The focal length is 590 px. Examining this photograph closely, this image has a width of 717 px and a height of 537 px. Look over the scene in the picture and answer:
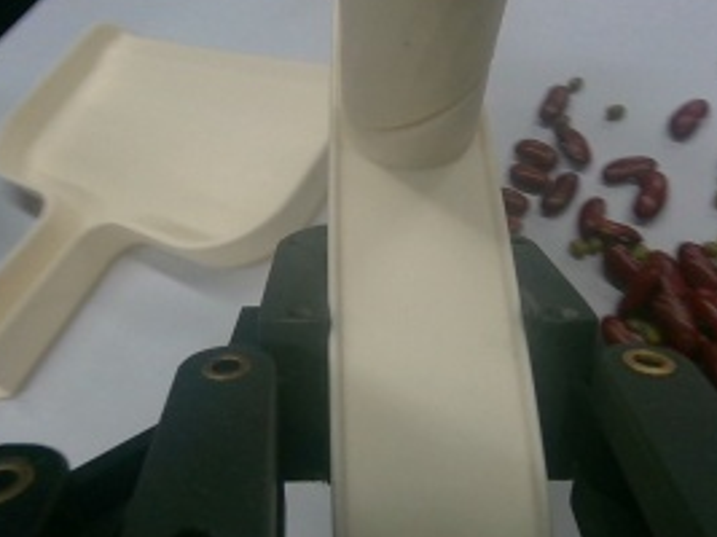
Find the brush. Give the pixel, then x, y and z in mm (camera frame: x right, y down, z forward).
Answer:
(420, 363), at (8, 13, 77)

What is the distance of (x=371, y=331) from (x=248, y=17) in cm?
25.3

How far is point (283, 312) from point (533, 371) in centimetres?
3.5

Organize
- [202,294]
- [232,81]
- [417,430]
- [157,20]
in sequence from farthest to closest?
[157,20], [232,81], [202,294], [417,430]

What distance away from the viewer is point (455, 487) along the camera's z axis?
69 millimetres

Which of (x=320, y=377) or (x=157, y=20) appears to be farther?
(x=157, y=20)

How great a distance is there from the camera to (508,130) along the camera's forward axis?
201mm

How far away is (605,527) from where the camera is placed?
0.071 meters

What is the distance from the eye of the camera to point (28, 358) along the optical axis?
8.17 inches

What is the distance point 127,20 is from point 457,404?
324mm

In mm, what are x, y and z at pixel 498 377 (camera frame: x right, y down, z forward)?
(18, 14, 76)

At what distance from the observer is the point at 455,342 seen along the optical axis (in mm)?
78

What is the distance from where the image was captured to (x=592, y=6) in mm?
220

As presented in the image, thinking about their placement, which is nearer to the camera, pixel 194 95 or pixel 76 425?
pixel 76 425

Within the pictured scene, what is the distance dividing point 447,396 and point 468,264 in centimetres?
2.0

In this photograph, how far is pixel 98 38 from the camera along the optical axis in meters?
0.297

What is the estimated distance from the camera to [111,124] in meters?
0.272

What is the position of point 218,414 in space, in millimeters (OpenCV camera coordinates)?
(-15, 16, 64)
